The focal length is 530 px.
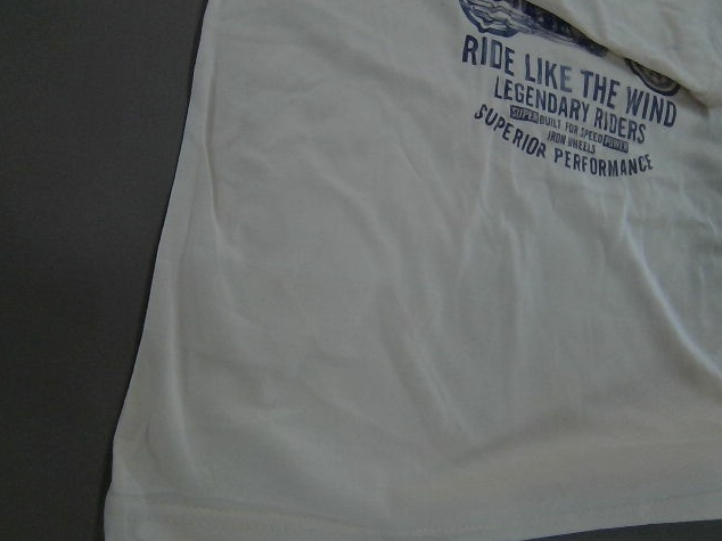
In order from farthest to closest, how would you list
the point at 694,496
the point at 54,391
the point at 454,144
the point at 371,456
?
the point at 694,496 → the point at 454,144 → the point at 371,456 → the point at 54,391

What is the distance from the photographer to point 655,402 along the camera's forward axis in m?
0.319

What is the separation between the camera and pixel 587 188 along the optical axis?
314 mm

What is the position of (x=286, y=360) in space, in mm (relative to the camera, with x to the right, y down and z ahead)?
(-35, 42, 249)

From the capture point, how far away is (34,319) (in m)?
0.217

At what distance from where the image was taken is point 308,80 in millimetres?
262

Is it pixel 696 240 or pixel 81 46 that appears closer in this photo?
pixel 81 46

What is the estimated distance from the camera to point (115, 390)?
0.740ft

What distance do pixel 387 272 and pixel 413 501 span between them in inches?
4.45

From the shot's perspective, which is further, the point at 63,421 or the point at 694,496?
the point at 694,496

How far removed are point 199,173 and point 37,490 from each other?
148 millimetres

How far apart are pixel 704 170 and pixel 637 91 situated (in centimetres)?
7.3

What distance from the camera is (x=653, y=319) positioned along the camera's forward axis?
1.062 feet

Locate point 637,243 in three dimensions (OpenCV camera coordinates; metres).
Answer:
(0.169, -0.017, 0.324)

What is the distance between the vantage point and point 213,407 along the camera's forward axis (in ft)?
0.774

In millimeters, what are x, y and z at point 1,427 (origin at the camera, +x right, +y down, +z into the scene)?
(-144, 63, 211)

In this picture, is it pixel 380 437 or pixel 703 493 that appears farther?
pixel 703 493

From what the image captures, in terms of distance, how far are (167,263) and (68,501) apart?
0.347ft

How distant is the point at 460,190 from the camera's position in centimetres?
28.6

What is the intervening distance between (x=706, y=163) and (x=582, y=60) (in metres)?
0.114

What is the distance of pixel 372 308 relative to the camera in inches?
10.41

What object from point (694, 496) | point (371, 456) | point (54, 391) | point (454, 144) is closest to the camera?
point (54, 391)
